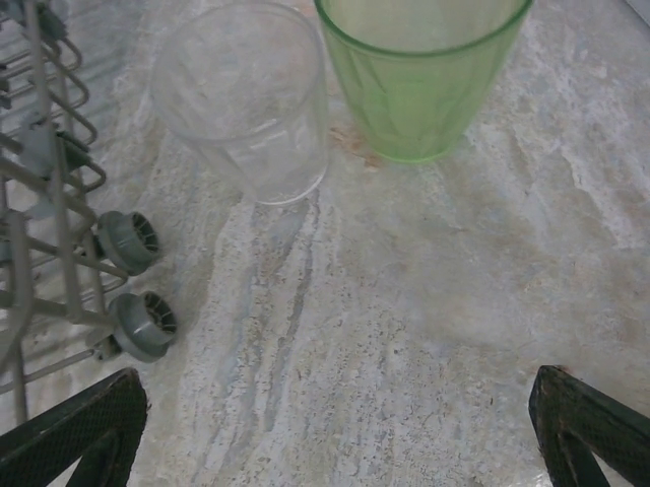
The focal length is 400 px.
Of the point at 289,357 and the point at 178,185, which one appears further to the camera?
the point at 178,185

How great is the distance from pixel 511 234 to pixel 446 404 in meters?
0.089

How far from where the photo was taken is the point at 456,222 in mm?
207

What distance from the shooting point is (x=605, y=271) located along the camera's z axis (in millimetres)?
188

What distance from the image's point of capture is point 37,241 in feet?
0.439

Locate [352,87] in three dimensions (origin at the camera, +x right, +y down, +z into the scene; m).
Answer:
(0.010, -0.066, 0.167)

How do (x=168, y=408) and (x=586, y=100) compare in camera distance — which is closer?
(x=168, y=408)

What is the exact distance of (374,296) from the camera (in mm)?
200

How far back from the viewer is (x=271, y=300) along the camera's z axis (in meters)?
0.207

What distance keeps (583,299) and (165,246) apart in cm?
21.9

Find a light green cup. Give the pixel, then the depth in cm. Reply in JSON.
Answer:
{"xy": [421, 71], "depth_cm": 14.0}

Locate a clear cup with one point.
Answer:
(245,96)

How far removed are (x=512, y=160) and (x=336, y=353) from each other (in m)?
0.139

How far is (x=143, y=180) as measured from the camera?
0.244 m

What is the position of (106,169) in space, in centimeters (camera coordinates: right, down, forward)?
(-14.2, -4.7, 25.1)

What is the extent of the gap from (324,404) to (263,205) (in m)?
0.110

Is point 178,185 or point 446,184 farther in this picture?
point 178,185

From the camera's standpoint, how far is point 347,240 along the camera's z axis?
212 mm

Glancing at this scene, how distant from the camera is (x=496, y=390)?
0.178m
